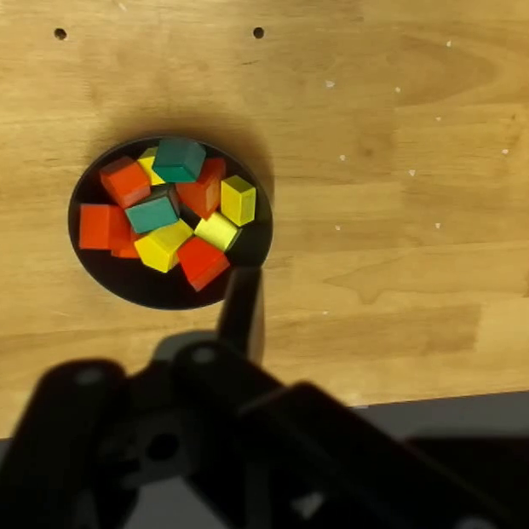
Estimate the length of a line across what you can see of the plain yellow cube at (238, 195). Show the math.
Actual size ~ 4.4 cm
Endpoints: (238, 175), (238, 225)
Size in pixels = 225 - 175 = 50 px
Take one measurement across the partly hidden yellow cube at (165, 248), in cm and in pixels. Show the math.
Actual size ~ 5.2 cm
Endpoints: (142, 260), (192, 235)
Size in pixels = sqrt((192 - 142)**2 + (260 - 235)**2) = 56 px
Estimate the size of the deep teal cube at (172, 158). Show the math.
Actual size ~ 3.9 cm
Endpoints: (156, 154), (200, 167)
Size in pixels = sqrt((200 - 156)**2 + (167 - 154)**2) = 46 px
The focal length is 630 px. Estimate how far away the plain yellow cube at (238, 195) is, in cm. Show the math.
Depth = focal length * actual size / size in pixels = 630 * 4.4 / 50 = 55.4 cm
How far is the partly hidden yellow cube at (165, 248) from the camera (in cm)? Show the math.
Depth = focal length * actual size / size in pixels = 630 * 5.2 / 56 = 58.5 cm
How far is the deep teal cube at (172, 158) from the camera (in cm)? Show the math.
Depth = focal length * actual size / size in pixels = 630 * 3.9 / 46 = 53.4 cm
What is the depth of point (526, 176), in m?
0.633
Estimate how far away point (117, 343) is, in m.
0.669
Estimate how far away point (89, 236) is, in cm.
55.2
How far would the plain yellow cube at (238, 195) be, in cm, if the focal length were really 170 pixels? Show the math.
Depth = focal length * actual size / size in pixels = 170 * 4.4 / 50 = 15.0 cm
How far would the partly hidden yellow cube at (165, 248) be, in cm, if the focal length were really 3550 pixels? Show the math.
Depth = focal length * actual size / size in pixels = 3550 * 5.2 / 56 = 329.6 cm
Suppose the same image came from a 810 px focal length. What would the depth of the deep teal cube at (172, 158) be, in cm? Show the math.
Depth = focal length * actual size / size in pixels = 810 * 3.9 / 46 = 68.7 cm
